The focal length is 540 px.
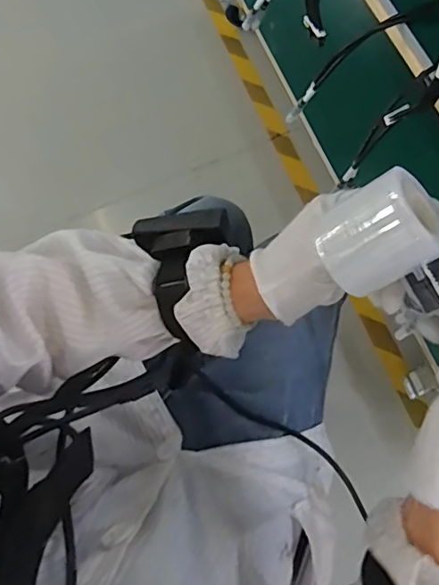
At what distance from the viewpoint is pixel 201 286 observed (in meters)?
0.376

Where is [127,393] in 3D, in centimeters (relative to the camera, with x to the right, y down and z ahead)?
(-6.0, 6.4, 40.1)

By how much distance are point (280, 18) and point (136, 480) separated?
923 millimetres

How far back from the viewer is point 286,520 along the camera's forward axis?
0.540m

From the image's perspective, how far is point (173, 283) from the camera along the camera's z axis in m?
0.392

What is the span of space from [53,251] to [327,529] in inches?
15.20

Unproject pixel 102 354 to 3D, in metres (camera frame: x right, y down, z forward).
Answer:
(-0.077, 0.037, 0.397)

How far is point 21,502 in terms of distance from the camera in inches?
13.04

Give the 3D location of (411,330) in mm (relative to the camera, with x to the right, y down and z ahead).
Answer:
(181, 34, 502)

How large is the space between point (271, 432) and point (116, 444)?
0.142 m

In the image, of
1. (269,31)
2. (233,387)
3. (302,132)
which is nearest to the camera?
(233,387)

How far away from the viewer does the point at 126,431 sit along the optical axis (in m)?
0.503

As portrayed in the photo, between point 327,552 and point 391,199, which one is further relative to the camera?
point 327,552

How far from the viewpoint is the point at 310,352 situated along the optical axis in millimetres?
596

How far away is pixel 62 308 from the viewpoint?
0.401 meters

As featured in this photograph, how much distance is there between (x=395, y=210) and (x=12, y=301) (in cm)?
26.6

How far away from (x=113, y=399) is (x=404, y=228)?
0.757ft

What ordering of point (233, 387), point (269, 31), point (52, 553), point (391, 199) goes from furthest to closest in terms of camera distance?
1. point (269, 31)
2. point (233, 387)
3. point (52, 553)
4. point (391, 199)

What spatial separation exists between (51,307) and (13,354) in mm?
36

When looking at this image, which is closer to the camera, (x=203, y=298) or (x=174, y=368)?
(x=203, y=298)

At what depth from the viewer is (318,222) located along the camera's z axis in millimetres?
333

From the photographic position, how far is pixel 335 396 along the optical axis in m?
1.058

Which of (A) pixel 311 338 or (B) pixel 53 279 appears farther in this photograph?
(A) pixel 311 338
